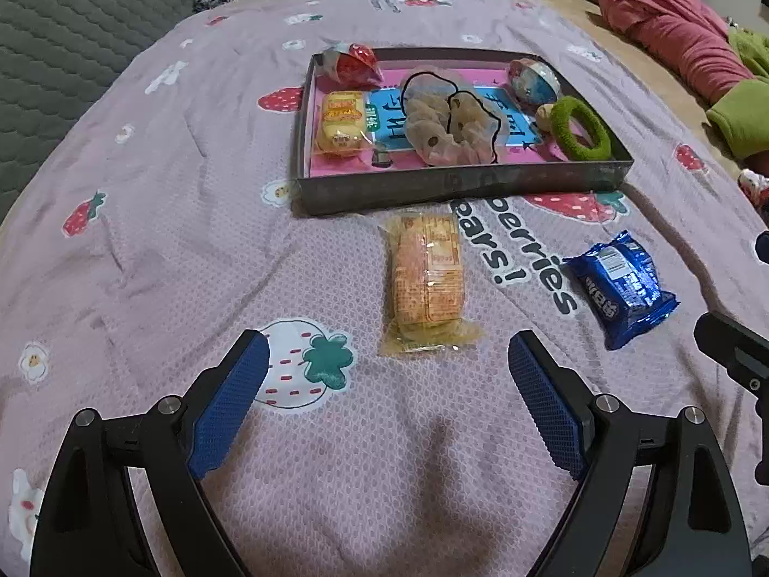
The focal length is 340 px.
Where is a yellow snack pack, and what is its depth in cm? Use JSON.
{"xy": [341, 124], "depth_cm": 27.0}
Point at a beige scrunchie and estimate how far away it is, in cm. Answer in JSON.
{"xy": [446, 124], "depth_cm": 27.6}
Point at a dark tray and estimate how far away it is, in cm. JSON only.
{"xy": [451, 187], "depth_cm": 25.3}
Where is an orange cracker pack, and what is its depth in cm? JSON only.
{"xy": [425, 282], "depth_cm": 18.4}
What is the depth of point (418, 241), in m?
0.201
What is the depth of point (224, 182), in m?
0.262
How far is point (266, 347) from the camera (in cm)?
11.2
